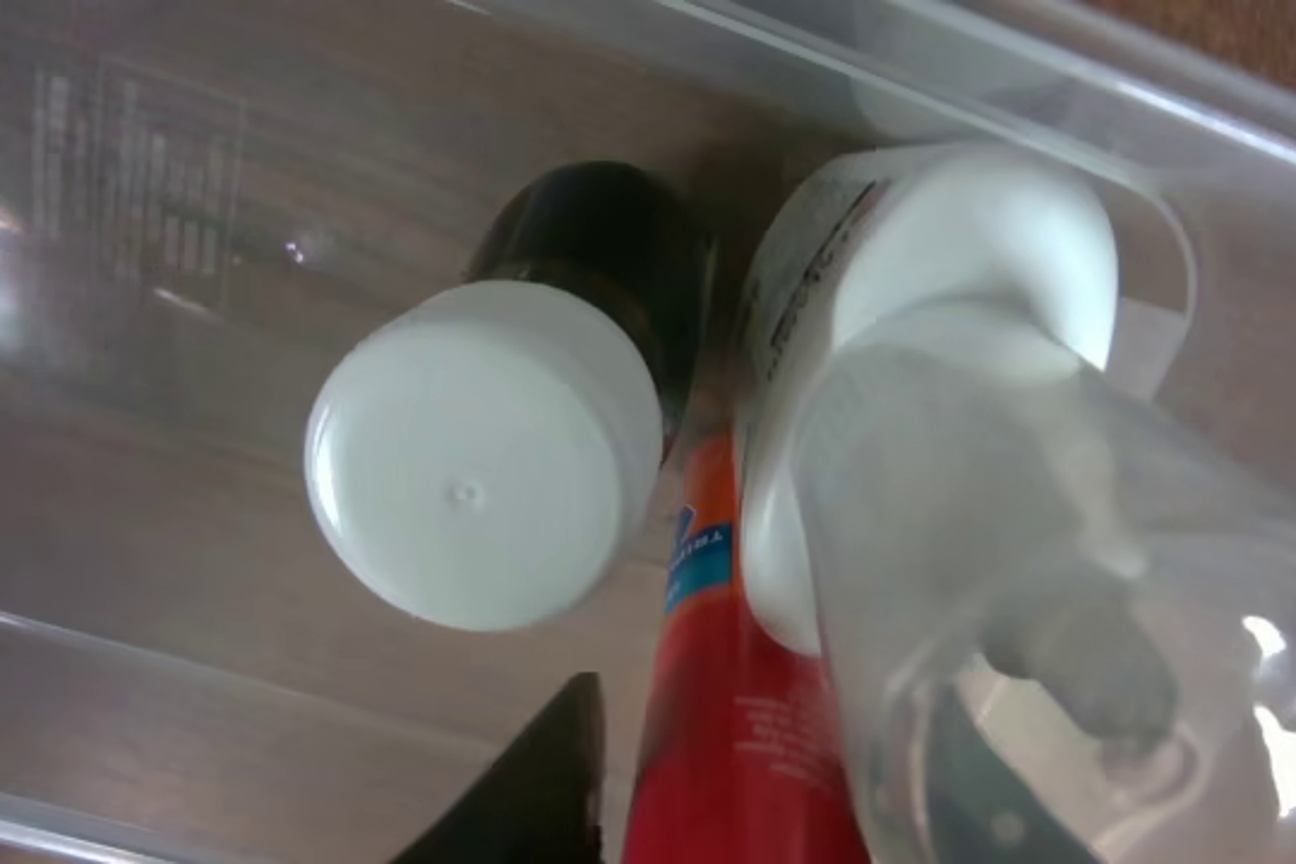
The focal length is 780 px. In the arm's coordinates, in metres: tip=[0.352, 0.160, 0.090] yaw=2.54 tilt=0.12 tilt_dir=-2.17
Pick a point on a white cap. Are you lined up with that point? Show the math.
White cap: pixel (486, 430)
Where the gripper would land: (717, 449)
Error right in the picture ≈ -0.019 m
Error up in the picture ≈ 0.042 m
Picture right, in the arm's axes = (cos(yaw), sin(yaw)) = (cos(2.54), sin(2.54)) = (-0.824, 0.566)
Picture up, in the arm's axes = (-sin(yaw), cos(yaw)) = (-0.566, -0.824)
Move = error right · picture right + error up · picture up = -0.019 · (-0.824, 0.566) + 0.042 · (-0.566, -0.824) = (-0.008, -0.045) m
Target = tip + move = (0.352, 0.160) + (-0.008, -0.045) = (0.344, 0.115) m
Length of the move = √((-0.008)² + (-0.045)²) = 0.046 m
Lined up (within 0.02 m)? 0.046 ≥ 0.02, so no
